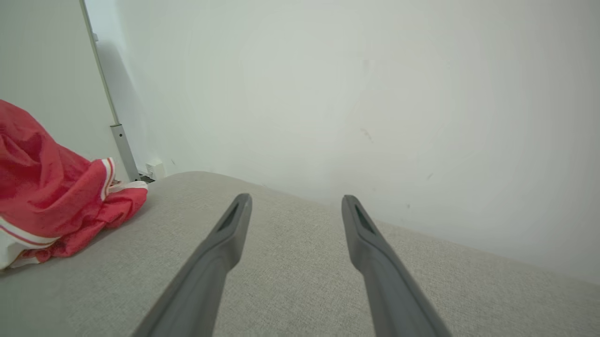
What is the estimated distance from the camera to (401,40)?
46.1 centimetres

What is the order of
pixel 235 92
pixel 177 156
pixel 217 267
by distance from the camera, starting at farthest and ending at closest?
pixel 177 156, pixel 235 92, pixel 217 267

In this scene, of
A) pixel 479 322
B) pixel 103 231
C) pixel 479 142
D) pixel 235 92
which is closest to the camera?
pixel 479 322

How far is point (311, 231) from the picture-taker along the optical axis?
33.7 cm

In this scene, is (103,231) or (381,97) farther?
(381,97)

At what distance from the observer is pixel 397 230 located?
358 millimetres

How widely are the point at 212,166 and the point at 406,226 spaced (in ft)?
2.452

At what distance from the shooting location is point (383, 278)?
6.9 centimetres

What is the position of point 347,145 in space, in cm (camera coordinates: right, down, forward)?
(12.7, -10.9, 60.9)

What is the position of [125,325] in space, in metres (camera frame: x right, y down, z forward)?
(-0.168, 0.135, 0.214)

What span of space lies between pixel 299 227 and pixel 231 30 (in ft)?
2.070

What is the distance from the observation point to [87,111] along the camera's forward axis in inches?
34.28

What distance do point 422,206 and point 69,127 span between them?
1238 millimetres

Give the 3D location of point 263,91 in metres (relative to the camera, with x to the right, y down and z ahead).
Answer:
(-0.107, -0.283, 0.677)

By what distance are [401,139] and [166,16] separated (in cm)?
86.6

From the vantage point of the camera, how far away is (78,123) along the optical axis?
2.808 feet

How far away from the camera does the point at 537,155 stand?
1.371 feet

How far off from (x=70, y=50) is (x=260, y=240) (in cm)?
107.1

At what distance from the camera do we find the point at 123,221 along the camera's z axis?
13.86 inches

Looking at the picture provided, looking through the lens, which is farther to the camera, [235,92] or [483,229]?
[235,92]

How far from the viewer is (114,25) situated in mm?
921

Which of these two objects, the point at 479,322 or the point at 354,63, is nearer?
the point at 479,322

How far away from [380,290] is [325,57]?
0.594 m
